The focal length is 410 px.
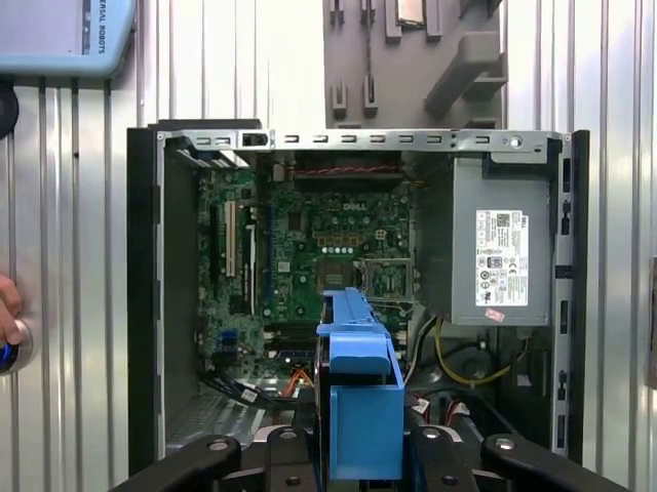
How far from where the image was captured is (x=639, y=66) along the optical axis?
48.2cm

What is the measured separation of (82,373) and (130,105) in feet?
1.099

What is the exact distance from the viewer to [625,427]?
19.29 inches

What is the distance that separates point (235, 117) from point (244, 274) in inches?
8.10

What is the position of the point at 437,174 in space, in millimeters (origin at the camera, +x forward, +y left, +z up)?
(375, -103, 70)

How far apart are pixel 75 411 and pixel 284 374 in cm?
26.9

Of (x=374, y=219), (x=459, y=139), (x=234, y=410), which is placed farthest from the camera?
(x=374, y=219)

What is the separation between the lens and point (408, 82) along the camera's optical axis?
478 millimetres

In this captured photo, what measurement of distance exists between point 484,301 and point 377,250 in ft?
0.531

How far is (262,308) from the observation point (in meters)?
0.472

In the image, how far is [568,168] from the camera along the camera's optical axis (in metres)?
0.317

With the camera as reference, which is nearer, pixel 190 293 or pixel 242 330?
pixel 190 293

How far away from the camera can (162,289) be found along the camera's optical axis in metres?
0.322

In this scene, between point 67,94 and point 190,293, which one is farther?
point 67,94

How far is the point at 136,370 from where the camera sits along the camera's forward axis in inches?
12.50

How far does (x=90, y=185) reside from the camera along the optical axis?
1.619ft

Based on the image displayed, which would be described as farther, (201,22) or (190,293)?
(201,22)

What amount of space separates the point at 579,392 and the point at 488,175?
185mm

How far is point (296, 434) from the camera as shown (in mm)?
114

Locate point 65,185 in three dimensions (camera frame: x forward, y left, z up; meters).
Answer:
(0.494, 0.320, 0.081)

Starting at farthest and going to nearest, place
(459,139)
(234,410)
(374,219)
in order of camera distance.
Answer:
(374,219) → (234,410) → (459,139)

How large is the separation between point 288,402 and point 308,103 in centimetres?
34.2

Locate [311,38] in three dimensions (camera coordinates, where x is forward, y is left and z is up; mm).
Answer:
(487, 18, 256)
